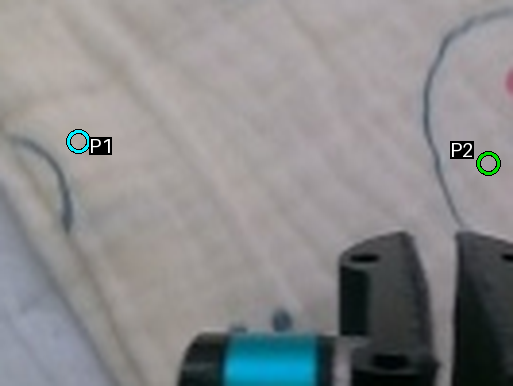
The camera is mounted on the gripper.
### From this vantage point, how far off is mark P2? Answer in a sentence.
The camera sees mark P2 at a depth of 13.7 cm.

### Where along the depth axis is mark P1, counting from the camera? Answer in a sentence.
The range from the camera to mark P1 is 14.2 cm.

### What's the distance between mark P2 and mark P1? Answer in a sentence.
The 3D distance between mark P2 and mark P1 comes to 6.7 cm.

